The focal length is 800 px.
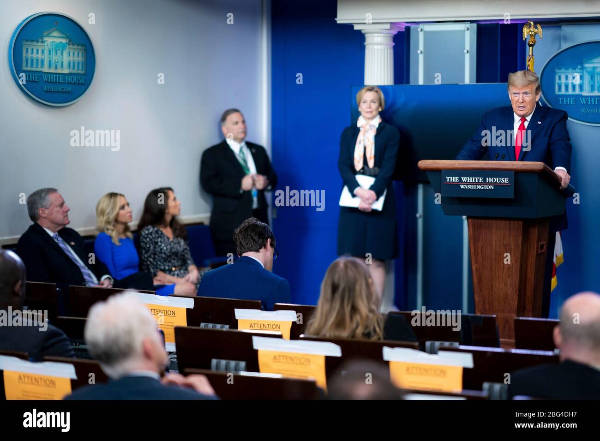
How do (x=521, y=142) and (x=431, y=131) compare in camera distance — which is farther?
(x=431, y=131)

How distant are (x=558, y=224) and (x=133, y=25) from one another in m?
3.86

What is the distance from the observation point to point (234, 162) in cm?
752

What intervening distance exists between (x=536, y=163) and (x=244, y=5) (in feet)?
15.8

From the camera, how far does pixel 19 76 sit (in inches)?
218

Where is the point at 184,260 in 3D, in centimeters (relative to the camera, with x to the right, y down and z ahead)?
(-94, 33, 649)

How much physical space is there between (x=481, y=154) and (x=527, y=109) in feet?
1.38

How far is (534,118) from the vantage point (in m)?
5.05

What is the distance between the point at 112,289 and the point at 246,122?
4.49 metres

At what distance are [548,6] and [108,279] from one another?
3.97 metres

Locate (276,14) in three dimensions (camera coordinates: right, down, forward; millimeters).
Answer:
(-244, -2160, 8344)

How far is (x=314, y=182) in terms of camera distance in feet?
27.2

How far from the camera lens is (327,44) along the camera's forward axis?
320 inches

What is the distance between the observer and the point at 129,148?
667 centimetres

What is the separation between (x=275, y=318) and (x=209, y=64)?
475 centimetres

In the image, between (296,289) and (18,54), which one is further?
(296,289)

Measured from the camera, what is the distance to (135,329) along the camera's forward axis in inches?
86.2

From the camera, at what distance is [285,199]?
8.48 meters

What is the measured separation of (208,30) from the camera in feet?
25.1

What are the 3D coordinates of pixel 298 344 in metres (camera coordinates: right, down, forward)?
(0.00, 0.43, 2.77)

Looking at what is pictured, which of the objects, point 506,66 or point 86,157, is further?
point 506,66
